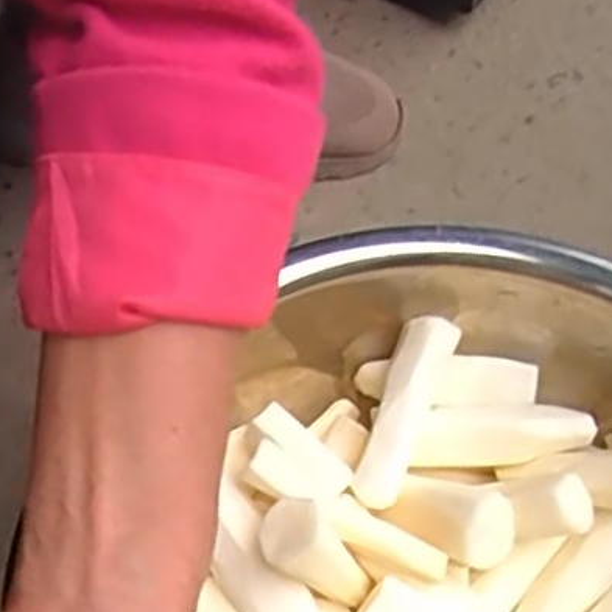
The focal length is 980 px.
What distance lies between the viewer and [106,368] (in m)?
0.28

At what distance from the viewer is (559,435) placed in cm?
46.1

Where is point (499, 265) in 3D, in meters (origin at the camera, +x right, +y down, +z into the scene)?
(0.093, -0.019, 0.467)

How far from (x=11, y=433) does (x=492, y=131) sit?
1.148ft

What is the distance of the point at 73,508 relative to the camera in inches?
10.64

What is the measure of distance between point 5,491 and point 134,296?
283mm

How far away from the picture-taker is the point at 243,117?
0.30 m

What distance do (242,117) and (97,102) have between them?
41 millimetres

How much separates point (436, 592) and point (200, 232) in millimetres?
224

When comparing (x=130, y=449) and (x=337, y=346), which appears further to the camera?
(x=337, y=346)

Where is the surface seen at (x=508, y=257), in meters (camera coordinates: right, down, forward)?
(0.096, -0.023, 0.462)

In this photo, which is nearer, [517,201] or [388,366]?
[388,366]

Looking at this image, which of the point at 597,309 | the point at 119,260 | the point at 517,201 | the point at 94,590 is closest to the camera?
the point at 94,590

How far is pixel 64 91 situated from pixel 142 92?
1.16 inches

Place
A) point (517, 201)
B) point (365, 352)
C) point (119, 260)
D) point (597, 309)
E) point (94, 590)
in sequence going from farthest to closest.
point (517, 201), point (365, 352), point (597, 309), point (119, 260), point (94, 590)

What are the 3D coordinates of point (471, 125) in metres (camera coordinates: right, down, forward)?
(0.108, -0.117, 0.646)

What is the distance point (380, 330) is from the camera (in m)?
0.51

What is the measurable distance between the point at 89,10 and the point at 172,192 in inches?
2.31

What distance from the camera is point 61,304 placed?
290 mm

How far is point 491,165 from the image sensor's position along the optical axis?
0.63m

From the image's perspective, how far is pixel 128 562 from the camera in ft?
0.86

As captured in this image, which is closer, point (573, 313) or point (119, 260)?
point (119, 260)

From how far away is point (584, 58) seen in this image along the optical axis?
0.67 metres
